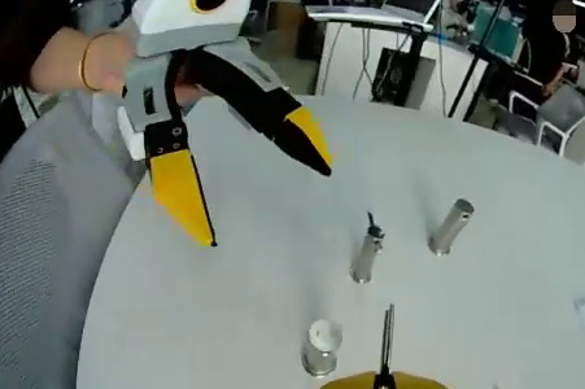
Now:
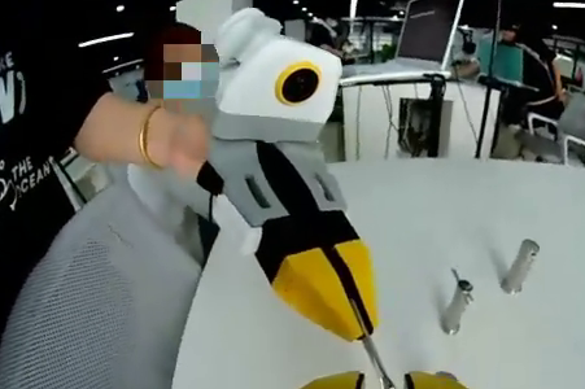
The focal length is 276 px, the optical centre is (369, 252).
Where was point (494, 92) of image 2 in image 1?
[481, 62]
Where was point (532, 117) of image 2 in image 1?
[514, 95]
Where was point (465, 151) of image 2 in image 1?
[434, 109]
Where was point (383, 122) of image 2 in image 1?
[355, 64]
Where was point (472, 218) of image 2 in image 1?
[414, 170]
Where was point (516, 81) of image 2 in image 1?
[507, 56]
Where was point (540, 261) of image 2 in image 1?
[472, 226]
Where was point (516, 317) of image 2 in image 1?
[436, 278]
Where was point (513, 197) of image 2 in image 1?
[464, 160]
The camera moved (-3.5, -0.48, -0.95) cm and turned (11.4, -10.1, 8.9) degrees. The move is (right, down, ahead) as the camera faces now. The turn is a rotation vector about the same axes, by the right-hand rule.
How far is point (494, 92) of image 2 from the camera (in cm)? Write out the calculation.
Same point in image 1: (481, 62)
Lens distortion: too large to triangulate
Estimated depth ≈ 167.5 cm
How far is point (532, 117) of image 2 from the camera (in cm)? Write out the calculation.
Same point in image 1: (514, 95)
Lens distortion: too large to triangulate
Estimated depth ≈ 182.8 cm
